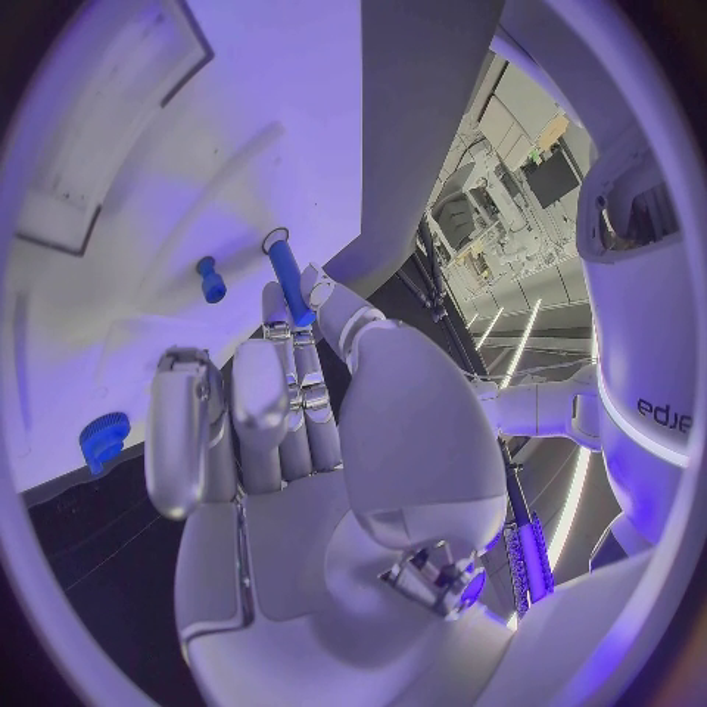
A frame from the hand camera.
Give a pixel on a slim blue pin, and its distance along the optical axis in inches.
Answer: [287, 282], 4.8 inches
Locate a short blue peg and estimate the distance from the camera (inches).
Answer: [211, 279], 3.7 inches
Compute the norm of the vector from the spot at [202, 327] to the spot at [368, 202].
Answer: 7.2 inches
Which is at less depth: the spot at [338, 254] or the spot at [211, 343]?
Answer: the spot at [211, 343]
